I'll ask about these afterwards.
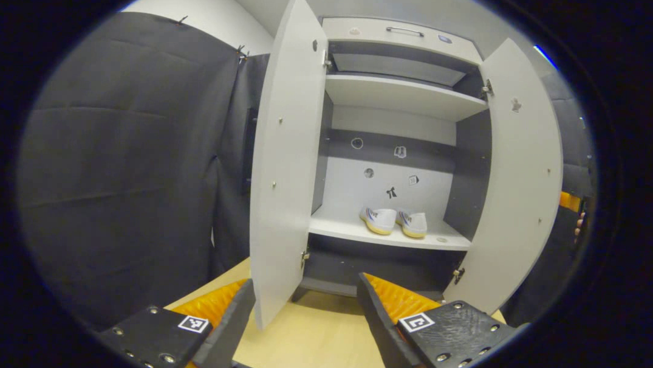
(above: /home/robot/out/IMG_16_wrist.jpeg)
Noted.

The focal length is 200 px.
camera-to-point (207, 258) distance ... 94 cm
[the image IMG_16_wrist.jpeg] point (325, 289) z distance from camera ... 47 cm
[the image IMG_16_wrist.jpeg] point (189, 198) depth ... 82 cm
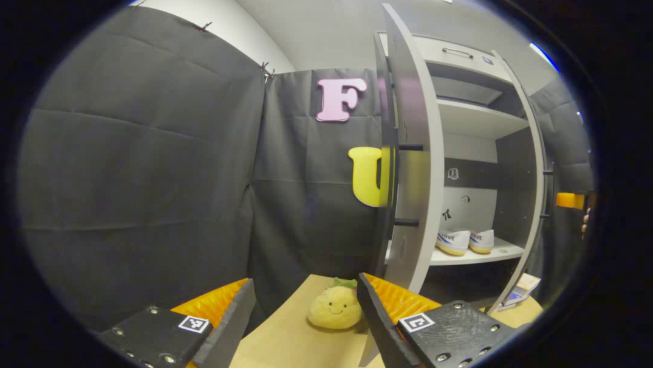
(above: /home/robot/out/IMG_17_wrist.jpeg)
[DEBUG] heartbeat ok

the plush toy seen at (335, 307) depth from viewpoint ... 52 cm
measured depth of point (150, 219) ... 46 cm
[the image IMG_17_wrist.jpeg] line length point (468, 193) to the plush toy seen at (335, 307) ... 75 cm
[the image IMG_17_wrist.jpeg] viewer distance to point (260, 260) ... 97 cm
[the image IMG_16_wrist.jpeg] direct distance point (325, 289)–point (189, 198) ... 84 cm
